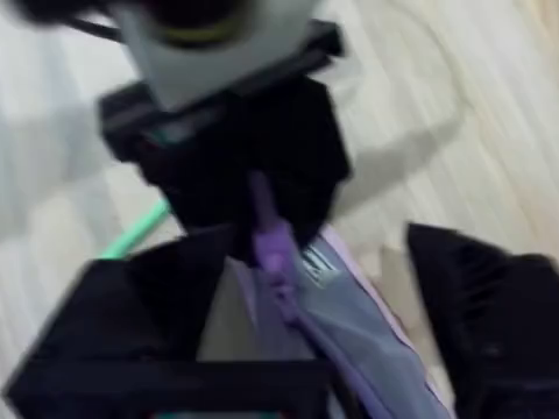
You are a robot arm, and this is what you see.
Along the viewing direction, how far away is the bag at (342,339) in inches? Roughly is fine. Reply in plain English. 9 in.
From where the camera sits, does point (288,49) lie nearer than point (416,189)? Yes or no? Yes.
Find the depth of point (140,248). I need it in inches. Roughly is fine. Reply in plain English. About 13 in from the camera.
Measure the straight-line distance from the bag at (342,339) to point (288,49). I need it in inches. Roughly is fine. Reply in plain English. About 6 in, straight-line.
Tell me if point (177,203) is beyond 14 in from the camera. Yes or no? No.
